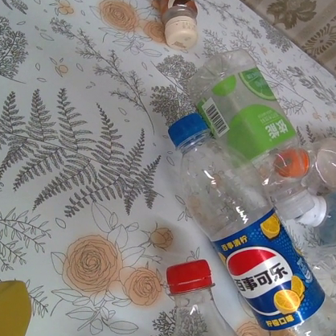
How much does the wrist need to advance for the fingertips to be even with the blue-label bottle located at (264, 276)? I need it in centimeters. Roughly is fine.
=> In the pointing direction, the distance still to close between the jaws and the blue-label bottle located at (264, 276) is 10 centimeters.
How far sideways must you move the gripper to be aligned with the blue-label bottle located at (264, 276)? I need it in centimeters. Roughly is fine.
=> The side-to-side move that centers the gripper on the blue-label bottle located at (264, 276) is 6 centimeters right.
